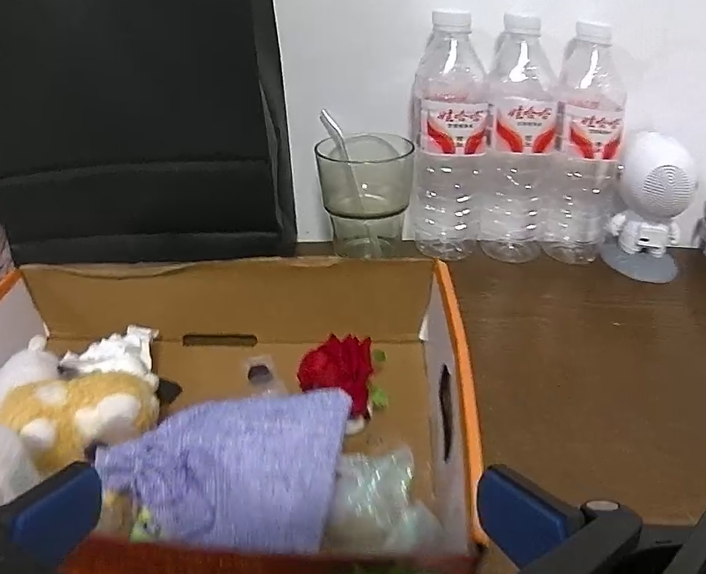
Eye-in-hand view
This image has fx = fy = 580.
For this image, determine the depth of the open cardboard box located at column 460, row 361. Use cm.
Looks like 30.5 centimetres.
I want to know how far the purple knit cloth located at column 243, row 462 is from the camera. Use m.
Close to 0.256 metres.
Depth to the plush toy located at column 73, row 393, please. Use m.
Somewhere near 0.311 metres.
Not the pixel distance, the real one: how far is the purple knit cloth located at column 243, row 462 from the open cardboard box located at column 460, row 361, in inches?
Close to 5.0 inches.
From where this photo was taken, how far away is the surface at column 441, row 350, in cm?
I'd estimate 36.1 centimetres.
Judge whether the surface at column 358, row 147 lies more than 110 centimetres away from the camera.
No.
